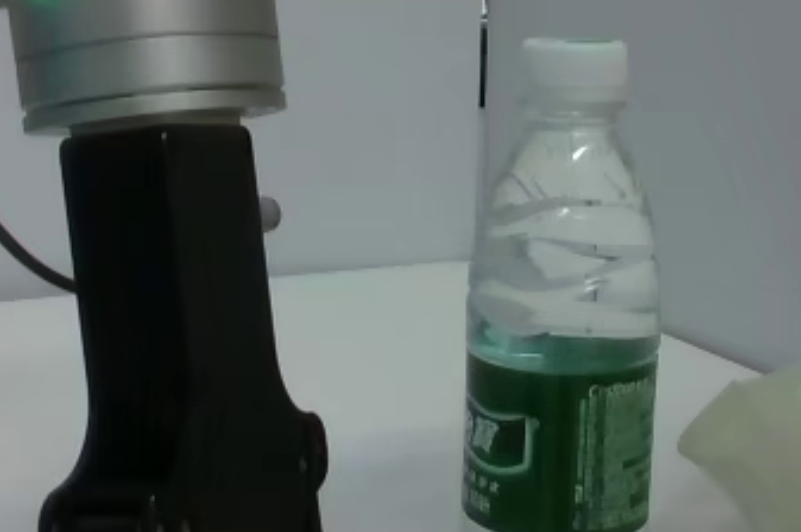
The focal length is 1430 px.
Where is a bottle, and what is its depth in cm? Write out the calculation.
Pixel: (566, 267)
Edge pixels: (470, 329), (658, 335)
Span in the image = √((658 − 470)² + (335 − 329)²) = 188 px
Physical span ≈ 5.6 cm
Distance from the camera = focal length × physical span ÷ span in the image = 1430 × 5.6 ÷ 188 = 42.6 cm
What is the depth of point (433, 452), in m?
0.596
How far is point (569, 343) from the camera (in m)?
0.419
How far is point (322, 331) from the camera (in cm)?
77.3
